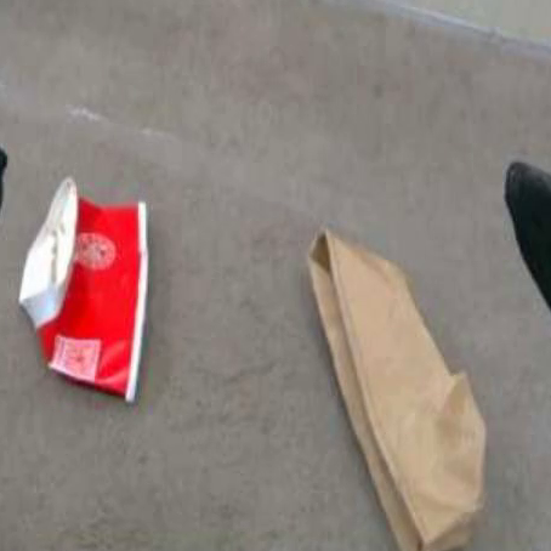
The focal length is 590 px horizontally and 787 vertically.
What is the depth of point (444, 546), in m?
0.391
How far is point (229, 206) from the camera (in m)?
0.618
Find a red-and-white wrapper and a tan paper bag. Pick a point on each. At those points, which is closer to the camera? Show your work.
Red-and-white wrapper: at (90, 295), depth ≈ 49.2 cm
Tan paper bag: at (395, 386), depth ≈ 43.9 cm
Compare the depths: 43.9 < 49.2
Closer to the camera: tan paper bag
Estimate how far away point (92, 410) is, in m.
0.447
